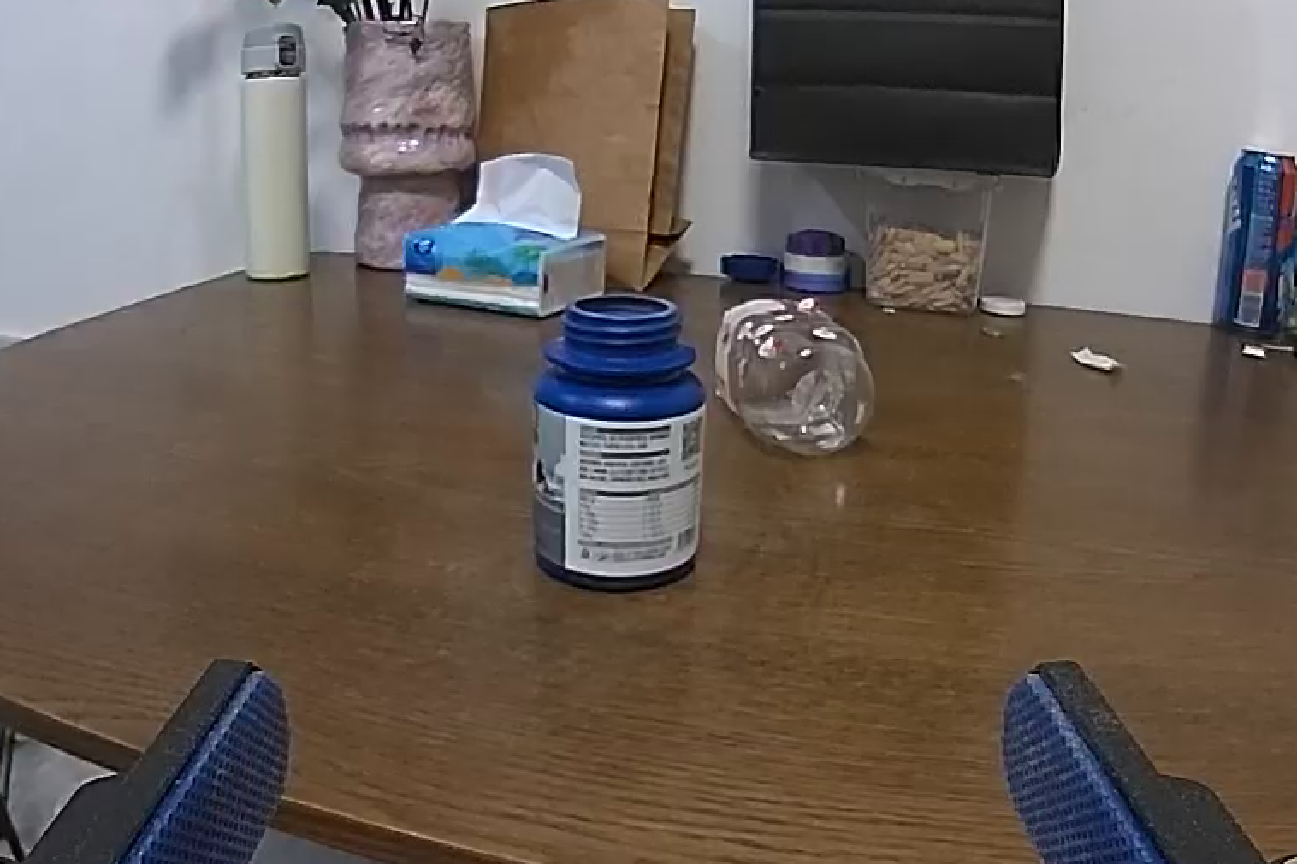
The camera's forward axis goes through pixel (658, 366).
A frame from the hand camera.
How is the open blue bottle positioned relative to the camera? Give its x, y, z in cm, where the axes are x right, y down, z forward.
(-1.0, 2.3, 36.3)
